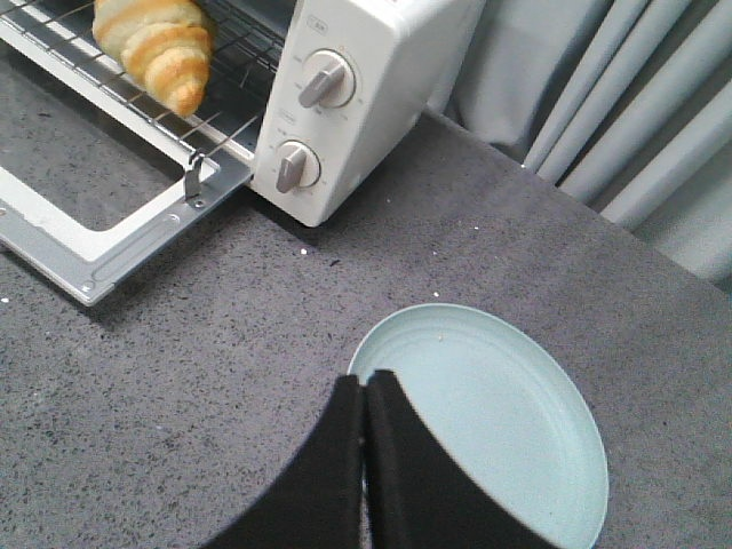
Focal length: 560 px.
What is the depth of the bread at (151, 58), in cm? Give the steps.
Physical size ≈ 6.4 cm
Edges: (112, 58), (209, 58)
Size in pixels = 209 - 112 = 97 px
Depth = focal length × physical size / size in pixels = 560 × 6.4 / 97 = 36.9 cm
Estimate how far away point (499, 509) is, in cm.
6.8
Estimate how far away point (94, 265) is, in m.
0.345
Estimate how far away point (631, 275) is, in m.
0.607
